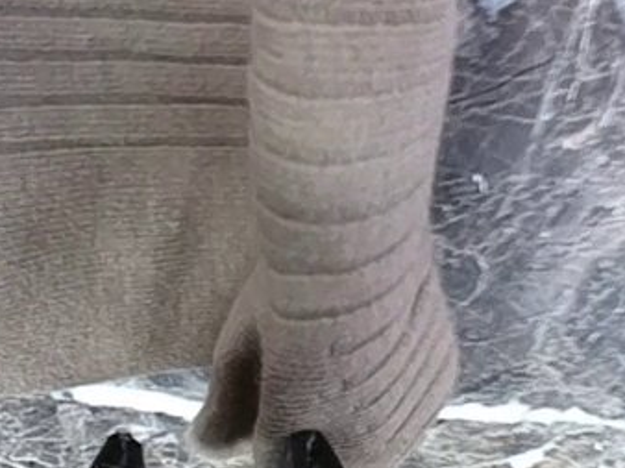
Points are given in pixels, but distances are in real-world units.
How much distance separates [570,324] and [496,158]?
0.044 metres

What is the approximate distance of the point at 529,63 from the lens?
0.340 feet

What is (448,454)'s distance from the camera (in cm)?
14.0

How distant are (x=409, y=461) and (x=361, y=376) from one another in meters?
0.059

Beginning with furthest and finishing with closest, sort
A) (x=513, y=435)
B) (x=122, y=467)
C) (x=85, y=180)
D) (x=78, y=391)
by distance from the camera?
(x=513, y=435) → (x=78, y=391) → (x=85, y=180) → (x=122, y=467)

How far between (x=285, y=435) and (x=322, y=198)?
0.037 m

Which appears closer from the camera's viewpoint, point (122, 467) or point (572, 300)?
point (122, 467)

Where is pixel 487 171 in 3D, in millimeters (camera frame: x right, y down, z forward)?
(32, -11, 111)

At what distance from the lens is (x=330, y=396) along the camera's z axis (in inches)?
3.56

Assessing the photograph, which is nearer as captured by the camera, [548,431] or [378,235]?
[378,235]

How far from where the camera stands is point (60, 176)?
0.089 m

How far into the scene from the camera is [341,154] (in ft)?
0.244

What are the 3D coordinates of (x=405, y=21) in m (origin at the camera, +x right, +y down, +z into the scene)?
(0.011, -0.024, 0.070)

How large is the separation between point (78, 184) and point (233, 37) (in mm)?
32

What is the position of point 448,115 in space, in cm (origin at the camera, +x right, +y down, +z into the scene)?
(2.3, -2.0, 10.5)

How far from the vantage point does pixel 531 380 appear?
0.134 metres

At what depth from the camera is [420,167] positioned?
0.082m

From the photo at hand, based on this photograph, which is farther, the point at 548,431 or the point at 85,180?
the point at 548,431

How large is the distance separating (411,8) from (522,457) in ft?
0.384

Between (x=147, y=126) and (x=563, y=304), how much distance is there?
9.0cm

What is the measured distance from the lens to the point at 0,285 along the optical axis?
0.089 m

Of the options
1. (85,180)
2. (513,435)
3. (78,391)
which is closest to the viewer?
(85,180)

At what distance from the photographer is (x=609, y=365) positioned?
0.136 metres
